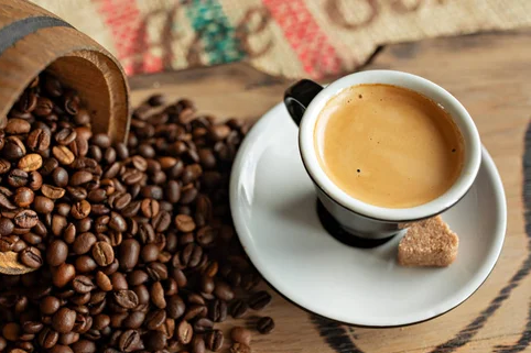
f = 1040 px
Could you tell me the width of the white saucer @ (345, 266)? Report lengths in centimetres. I'd put it at 10.9cm.
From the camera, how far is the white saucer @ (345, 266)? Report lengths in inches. Maybe 16.9in.
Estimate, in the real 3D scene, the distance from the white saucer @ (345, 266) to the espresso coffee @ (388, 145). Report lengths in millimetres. That's roughly 56mm.
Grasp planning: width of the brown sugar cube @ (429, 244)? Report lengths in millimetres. Looks like 24mm.
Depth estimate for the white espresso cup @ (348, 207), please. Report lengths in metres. It's roughly 0.388m from the lens.
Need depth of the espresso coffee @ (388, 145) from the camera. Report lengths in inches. That's 15.9in.
